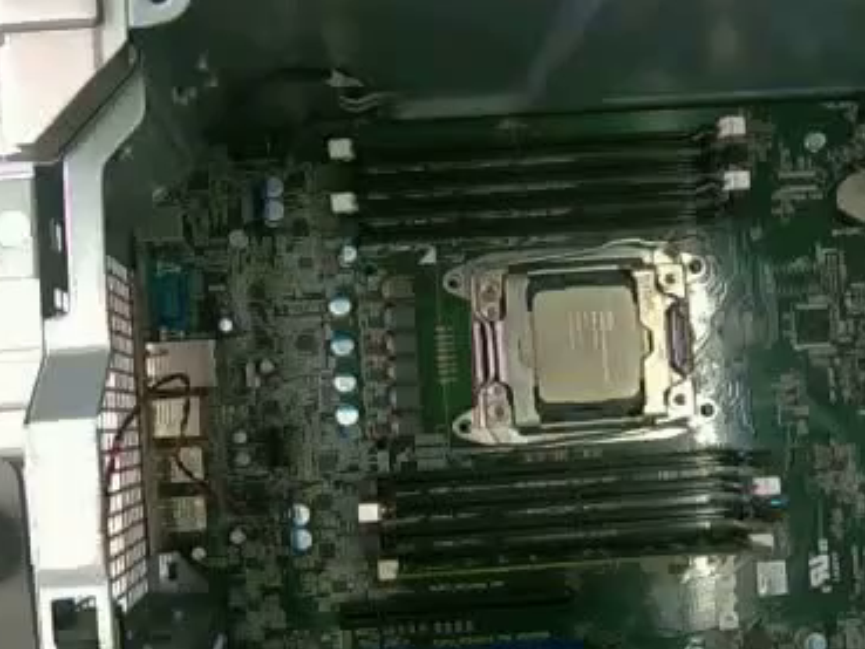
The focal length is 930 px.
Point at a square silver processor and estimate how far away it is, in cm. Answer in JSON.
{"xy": [584, 326], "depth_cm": 35.2}
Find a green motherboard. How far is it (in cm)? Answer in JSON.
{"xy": [559, 436], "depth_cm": 35.5}
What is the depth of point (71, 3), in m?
0.208
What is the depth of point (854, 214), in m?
0.357
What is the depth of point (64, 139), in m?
0.220
